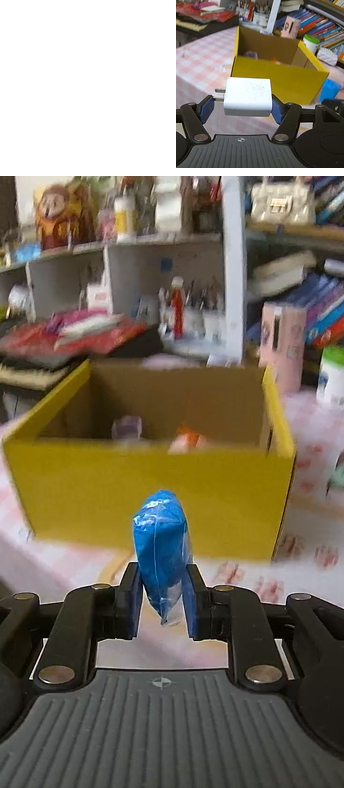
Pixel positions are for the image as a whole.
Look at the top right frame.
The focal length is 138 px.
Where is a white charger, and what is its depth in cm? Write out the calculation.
Pixel: (247, 96)
Endpoints: (224, 96), (272, 98)
Apparent span = √((272 − 224)² + (98 − 96)²) = 48 px
Physical span ≈ 4.8 cm
Depth = focal length × physical span ÷ apparent span = 138 × 4.8 ÷ 48 = 13.8 cm
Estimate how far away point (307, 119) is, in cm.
8.5
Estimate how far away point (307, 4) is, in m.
0.707
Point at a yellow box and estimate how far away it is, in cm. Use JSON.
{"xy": [278, 79], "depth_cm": 30.1}
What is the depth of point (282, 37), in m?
0.474
